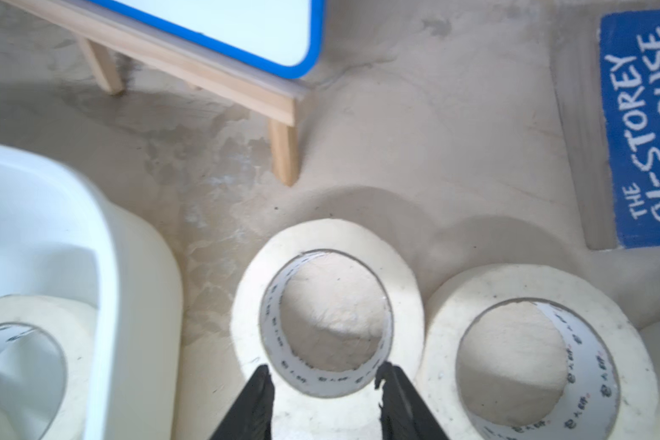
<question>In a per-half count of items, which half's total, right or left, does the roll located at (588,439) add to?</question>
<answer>Right.</answer>
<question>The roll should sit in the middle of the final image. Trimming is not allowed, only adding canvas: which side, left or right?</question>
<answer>Right.</answer>
